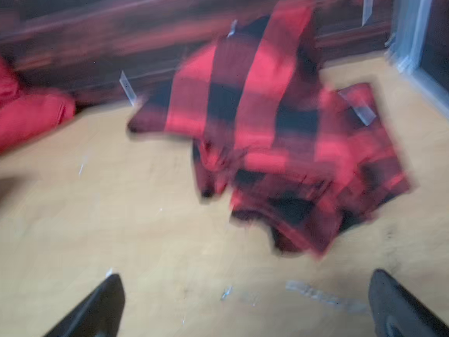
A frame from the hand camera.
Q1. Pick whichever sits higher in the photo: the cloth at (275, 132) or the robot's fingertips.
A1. In the photo, the cloth at (275, 132) appears higher than the robot's fingertips.

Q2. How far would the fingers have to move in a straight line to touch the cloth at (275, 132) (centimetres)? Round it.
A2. Around 14 centimetres, I'd say.

